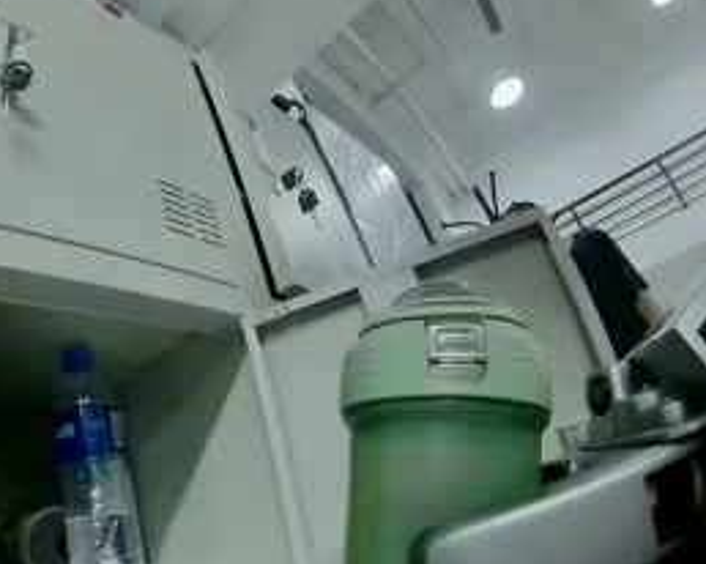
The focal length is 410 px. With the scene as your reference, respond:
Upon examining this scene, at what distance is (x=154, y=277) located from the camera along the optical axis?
0.277m

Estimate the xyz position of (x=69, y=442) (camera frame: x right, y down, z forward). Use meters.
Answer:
(-0.227, 0.128, 0.268)

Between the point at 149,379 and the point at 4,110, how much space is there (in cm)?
31.8

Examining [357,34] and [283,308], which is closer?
[283,308]

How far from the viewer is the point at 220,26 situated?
5.143 ft

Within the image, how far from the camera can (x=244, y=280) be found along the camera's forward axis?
37.5 centimetres

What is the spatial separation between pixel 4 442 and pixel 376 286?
51.5 centimetres

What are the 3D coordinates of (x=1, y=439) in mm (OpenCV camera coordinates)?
(-457, 196, 385)

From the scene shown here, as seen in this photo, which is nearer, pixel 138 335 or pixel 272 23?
pixel 138 335

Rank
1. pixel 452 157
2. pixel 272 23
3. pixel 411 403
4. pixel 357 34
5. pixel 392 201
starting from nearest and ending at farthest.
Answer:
1. pixel 411 403
2. pixel 392 201
3. pixel 272 23
4. pixel 357 34
5. pixel 452 157

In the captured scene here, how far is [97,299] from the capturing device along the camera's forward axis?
0.236 meters

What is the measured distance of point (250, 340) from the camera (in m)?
0.333

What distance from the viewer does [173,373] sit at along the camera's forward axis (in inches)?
16.03

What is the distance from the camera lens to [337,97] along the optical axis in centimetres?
470.1

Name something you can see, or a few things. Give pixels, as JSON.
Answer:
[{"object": "clear water bottle", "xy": [88, 472]}]

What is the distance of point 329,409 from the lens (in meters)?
0.319

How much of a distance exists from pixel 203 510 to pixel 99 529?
11.4 cm

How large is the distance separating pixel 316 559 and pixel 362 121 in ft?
17.136
